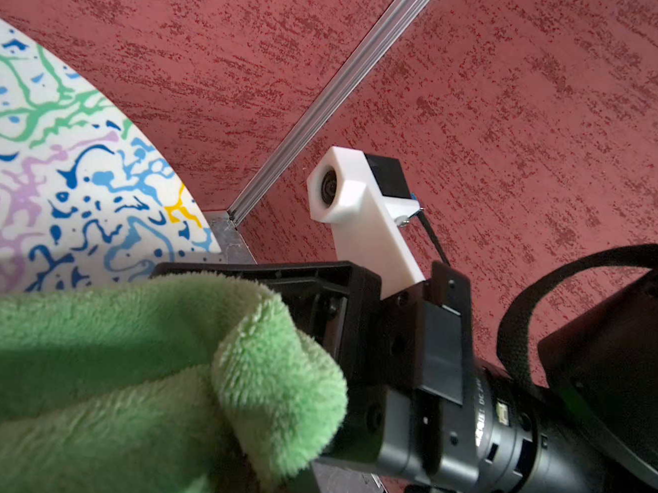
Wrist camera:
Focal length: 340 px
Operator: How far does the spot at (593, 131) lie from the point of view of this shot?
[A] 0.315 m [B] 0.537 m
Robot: [B] 0.537 m
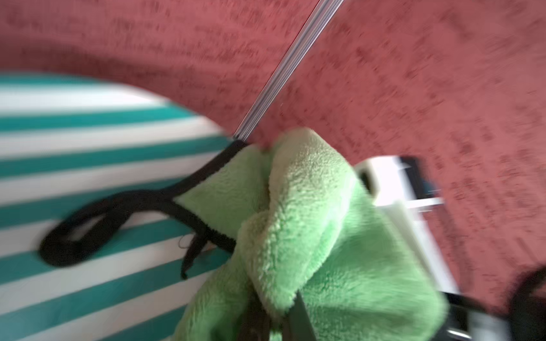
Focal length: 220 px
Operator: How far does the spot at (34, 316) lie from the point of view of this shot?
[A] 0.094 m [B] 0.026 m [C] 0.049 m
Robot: [A] 0.094 m
